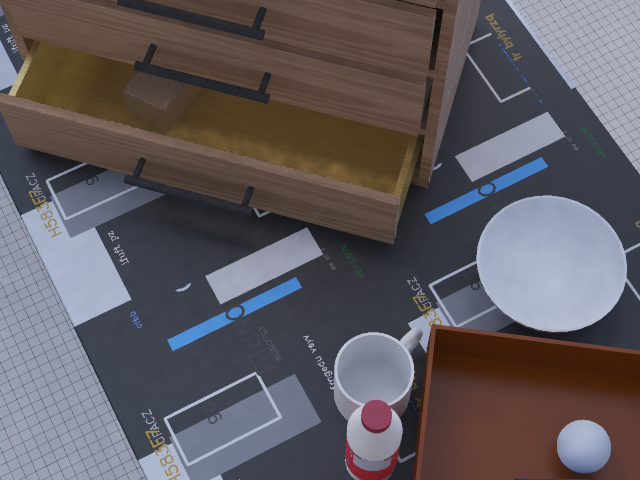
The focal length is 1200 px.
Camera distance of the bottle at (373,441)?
1.18 meters
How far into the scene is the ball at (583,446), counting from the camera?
1.26 meters
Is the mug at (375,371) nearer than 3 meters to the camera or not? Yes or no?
yes
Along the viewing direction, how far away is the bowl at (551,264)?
1.41 meters
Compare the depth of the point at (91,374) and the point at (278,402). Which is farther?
the point at (91,374)
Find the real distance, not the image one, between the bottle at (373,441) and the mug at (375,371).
0.18 meters
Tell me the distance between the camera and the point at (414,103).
1.28 meters
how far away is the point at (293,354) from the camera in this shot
1.37 meters
